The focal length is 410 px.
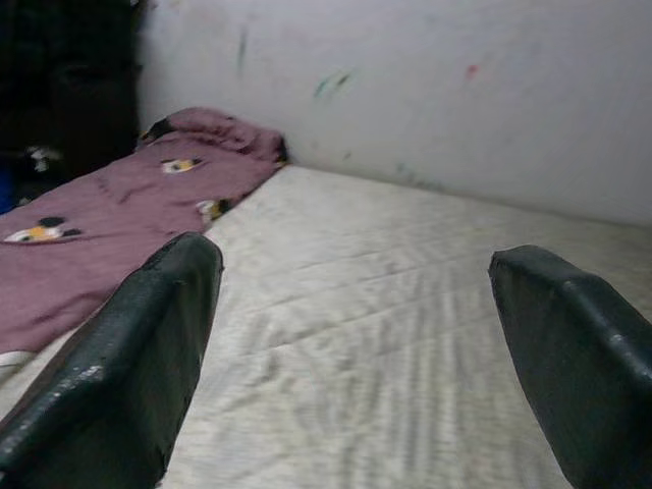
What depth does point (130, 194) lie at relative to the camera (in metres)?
1.019

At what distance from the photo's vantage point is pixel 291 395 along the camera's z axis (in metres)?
0.570

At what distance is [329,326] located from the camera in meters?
0.706

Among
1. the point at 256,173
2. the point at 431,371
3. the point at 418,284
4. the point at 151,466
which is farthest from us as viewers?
the point at 256,173

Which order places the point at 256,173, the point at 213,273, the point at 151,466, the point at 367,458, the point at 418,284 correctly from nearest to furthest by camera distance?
the point at 151,466
the point at 213,273
the point at 367,458
the point at 418,284
the point at 256,173

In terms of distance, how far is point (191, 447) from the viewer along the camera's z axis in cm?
48.5

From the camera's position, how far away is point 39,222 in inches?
34.61

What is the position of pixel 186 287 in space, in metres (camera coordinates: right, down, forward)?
(-0.026, 0.009, 0.077)

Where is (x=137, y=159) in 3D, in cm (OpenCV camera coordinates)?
(-55.7, -24.1, 121.8)

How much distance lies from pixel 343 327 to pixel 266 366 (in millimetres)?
157

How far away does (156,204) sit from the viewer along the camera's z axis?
98.4 centimetres

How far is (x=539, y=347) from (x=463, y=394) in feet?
1.921

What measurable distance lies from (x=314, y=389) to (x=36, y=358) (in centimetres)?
38.9

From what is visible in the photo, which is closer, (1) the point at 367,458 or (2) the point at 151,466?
(2) the point at 151,466

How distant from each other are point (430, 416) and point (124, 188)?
2.870 feet

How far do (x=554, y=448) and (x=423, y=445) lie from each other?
0.504 m

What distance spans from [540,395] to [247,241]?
869 mm

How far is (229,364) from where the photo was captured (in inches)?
23.87

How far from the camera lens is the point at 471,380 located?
2.086 feet

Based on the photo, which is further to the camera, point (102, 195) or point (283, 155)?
point (283, 155)

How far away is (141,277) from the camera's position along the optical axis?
0.073 metres

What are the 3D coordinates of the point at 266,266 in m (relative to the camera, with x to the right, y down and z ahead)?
(-0.123, 0.051, 0.846)
